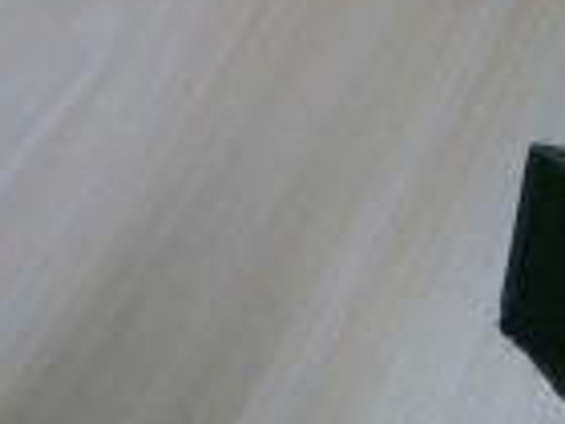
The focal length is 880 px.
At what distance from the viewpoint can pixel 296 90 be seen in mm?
251

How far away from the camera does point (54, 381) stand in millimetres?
201

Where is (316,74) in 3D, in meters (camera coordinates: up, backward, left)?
(0.039, -0.255, -0.009)

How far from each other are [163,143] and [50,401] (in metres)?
0.074

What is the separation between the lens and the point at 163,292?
216 mm

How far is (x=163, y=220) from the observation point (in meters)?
0.224

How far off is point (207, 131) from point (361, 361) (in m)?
0.071

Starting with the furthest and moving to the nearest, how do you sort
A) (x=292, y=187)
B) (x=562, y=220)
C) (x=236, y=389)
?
1. (x=292, y=187)
2. (x=236, y=389)
3. (x=562, y=220)

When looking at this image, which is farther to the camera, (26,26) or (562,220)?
(26,26)

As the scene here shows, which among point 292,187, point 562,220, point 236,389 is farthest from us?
point 292,187

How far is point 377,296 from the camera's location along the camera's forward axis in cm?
23.0

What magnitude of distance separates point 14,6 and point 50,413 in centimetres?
11.6

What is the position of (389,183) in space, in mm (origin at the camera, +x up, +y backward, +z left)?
(8, -245, -27)

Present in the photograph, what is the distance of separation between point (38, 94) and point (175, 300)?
6.8 cm

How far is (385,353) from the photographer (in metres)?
0.225

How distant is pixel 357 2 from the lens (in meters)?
0.270

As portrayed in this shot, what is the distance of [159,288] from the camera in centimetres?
21.6

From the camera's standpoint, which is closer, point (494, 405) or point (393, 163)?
point (494, 405)

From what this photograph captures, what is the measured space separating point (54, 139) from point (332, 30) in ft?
0.296

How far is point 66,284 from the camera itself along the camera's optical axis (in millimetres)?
210

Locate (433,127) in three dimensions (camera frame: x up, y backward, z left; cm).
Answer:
(2.4, -25.6, -4.1)
